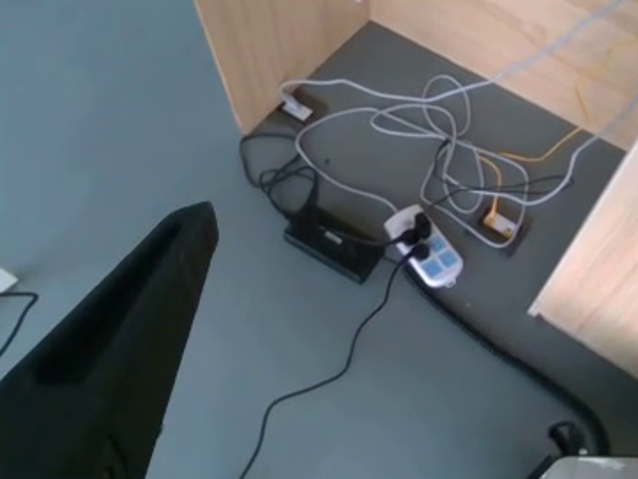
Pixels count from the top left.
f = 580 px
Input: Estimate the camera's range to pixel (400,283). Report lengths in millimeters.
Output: 1101 millimeters
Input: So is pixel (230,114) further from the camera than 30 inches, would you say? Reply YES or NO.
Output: YES
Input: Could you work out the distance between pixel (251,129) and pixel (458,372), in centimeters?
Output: 65.2 centimeters
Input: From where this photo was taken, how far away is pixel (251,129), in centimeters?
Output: 128.0 centimeters
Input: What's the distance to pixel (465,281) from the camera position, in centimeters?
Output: 108.3 centimeters
